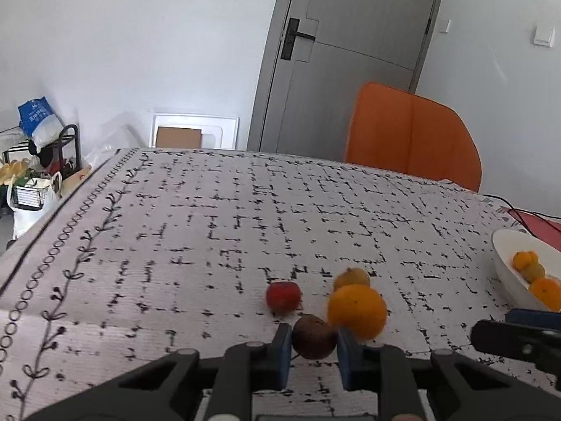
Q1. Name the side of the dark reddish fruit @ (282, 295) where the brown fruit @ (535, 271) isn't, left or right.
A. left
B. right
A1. A

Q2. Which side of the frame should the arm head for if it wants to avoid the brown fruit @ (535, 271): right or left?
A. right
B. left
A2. B

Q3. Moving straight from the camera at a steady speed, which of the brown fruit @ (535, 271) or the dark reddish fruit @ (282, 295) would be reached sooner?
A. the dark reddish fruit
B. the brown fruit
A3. A

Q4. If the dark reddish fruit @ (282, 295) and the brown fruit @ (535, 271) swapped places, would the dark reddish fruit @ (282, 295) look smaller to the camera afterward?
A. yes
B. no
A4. A

